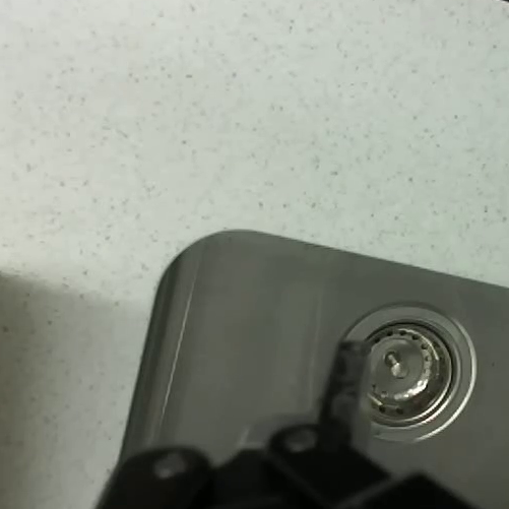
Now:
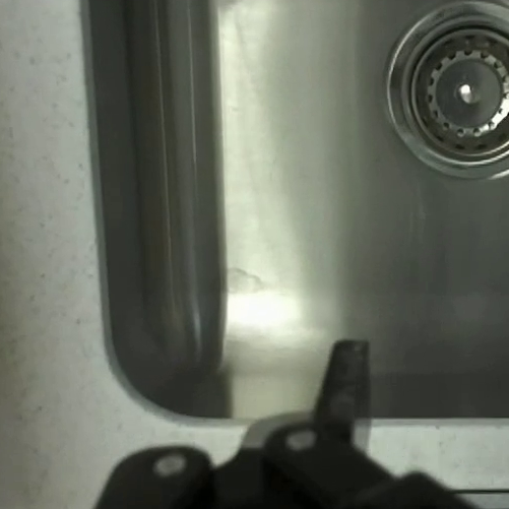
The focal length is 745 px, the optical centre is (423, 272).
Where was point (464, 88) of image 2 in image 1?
[395, 364]
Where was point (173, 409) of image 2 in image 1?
out of view
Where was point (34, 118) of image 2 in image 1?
[79, 430]
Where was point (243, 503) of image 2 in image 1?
on the gripper
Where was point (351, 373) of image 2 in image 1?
on the gripper
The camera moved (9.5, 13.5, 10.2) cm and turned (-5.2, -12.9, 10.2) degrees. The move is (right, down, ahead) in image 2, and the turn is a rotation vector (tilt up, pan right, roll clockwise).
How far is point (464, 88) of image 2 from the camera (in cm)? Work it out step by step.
In image 1: (395, 364)
Lens distortion: small
Without the rotation = (395, 364) rotated by (5.2, 12.9, -10.2) degrees = (574, 286)
Parallax in y = 286 - 88 = 198 px
Pixels from centre = 286 - 272 = 14 px
Depth = (focal length * move down - pixels from centre * move ahead) / parallax = (745 * 13.5 - 14 * 10.2) / 198 = (10057.5 - 142.8) / 198 = 9914.7 / 198 = 50.1 cm
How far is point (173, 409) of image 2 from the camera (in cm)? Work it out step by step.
In image 1: out of view, so can't triangulate
Estimated depth ≈ 37.1 cm
